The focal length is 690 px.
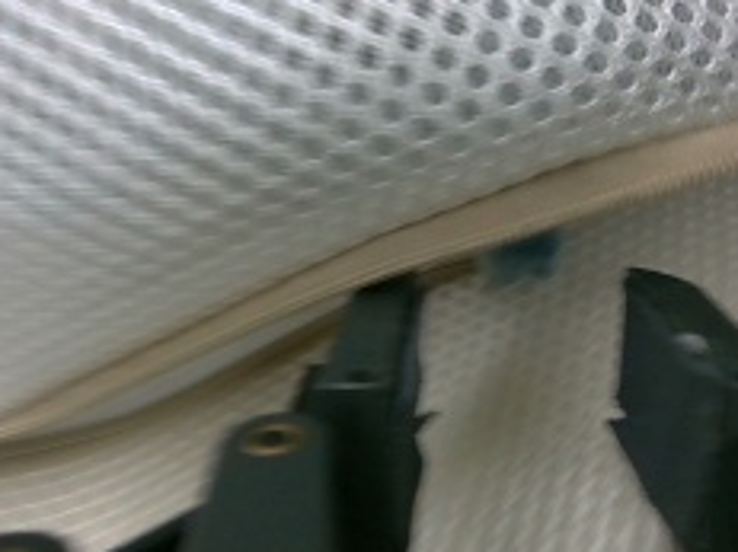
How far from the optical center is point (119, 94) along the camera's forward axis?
101 mm

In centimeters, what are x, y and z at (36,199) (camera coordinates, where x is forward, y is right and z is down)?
(10.8, -4.8, -1.1)

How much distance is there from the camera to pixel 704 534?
67mm

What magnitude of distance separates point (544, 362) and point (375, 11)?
54mm

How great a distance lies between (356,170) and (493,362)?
34 millimetres

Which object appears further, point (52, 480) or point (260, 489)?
point (52, 480)

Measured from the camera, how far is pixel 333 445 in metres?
0.07

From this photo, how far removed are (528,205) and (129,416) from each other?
0.235ft

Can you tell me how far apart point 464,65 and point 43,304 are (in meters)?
0.08

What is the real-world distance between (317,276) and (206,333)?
2.0 cm

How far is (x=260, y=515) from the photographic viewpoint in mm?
60

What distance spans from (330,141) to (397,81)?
0.01m

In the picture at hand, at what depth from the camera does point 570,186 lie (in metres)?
0.10

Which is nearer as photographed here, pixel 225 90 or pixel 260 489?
pixel 260 489

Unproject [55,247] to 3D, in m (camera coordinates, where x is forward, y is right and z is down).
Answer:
(0.111, -0.046, -0.004)

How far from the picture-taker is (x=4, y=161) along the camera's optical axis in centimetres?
10.7

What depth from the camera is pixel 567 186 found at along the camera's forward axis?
9.6 centimetres

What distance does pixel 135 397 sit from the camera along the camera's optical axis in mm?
112

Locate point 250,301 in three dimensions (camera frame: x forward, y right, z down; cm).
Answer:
(9.7, -1.6, 0.3)

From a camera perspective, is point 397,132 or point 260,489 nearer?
point 260,489

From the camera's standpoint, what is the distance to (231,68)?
9.6 cm
